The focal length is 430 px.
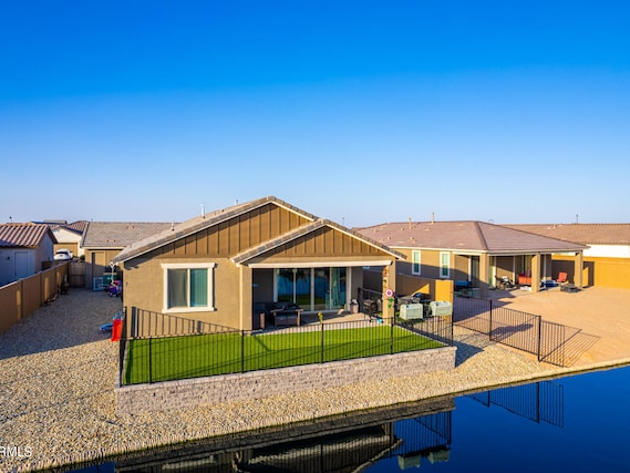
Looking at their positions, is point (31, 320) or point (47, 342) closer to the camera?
point (47, 342)

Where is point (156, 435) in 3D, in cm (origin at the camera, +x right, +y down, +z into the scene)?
(-356, 448, 957)

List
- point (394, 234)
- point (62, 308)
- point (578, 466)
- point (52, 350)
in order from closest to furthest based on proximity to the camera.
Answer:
point (578, 466) < point (52, 350) < point (62, 308) < point (394, 234)

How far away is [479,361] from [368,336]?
3.85 m

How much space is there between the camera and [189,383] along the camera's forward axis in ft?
35.2

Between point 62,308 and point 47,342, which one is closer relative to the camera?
point 47,342

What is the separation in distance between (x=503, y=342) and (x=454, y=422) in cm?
614

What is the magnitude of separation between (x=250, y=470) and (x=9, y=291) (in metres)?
14.4

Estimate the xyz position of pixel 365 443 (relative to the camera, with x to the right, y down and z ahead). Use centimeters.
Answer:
(125, 509, 1055)

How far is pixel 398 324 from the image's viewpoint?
1782cm

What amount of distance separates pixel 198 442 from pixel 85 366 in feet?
18.6

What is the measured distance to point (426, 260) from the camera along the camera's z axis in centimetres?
3112

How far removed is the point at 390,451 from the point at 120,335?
33.6 feet

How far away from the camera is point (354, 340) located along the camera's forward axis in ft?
48.5

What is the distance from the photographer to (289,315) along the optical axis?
662 inches

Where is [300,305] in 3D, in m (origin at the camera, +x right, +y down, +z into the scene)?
(-0.63, 2.98, 18.54)

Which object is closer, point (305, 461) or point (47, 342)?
point (305, 461)

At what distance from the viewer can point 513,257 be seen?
3146 centimetres

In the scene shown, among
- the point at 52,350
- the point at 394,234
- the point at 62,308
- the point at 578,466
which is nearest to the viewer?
the point at 578,466

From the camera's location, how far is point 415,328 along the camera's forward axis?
17.8 meters

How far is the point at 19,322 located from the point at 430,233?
91.9 ft

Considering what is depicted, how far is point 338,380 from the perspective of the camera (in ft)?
40.9

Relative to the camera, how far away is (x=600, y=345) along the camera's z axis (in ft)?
55.0
